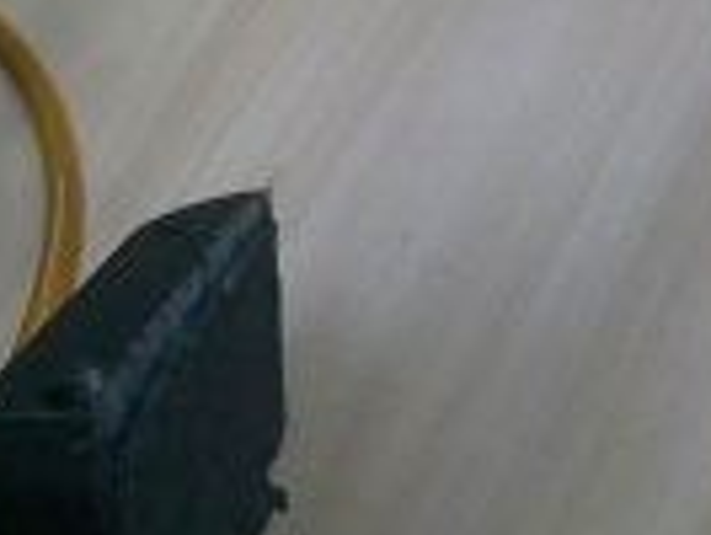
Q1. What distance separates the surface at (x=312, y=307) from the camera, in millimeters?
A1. 178 mm.

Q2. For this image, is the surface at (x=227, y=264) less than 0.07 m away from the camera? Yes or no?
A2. no

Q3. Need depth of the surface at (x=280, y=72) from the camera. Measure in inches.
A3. Somewhere near 8.0 in.

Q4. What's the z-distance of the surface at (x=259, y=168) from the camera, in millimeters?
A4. Somewhere near 193 mm.

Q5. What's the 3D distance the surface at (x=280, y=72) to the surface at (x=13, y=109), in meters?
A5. That's roughly 0.047 m.

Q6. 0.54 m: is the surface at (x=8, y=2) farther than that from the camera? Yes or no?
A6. no

